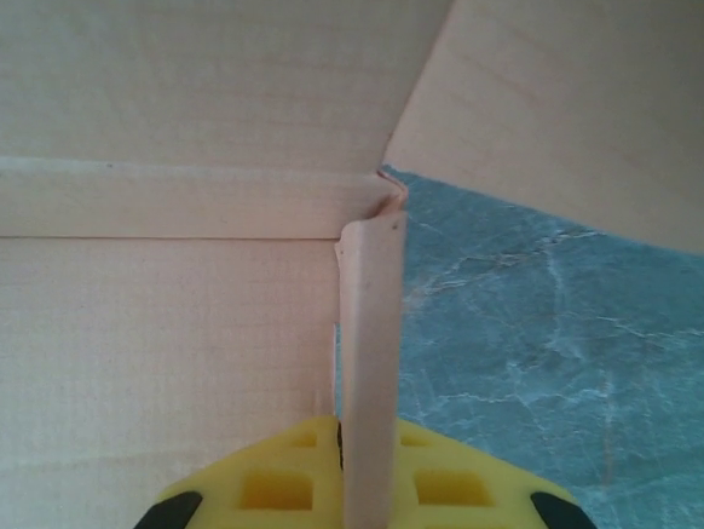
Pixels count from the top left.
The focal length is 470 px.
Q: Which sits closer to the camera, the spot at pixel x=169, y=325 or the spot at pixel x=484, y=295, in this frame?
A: the spot at pixel x=169, y=325
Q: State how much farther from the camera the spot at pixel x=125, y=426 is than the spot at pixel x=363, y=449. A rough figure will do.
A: roughly 5 centimetres
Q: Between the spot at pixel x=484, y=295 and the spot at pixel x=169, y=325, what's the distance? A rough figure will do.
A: roughly 14 centimetres
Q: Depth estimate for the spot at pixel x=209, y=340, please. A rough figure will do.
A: roughly 11 centimetres
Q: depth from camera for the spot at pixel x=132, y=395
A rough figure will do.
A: roughly 10 centimetres
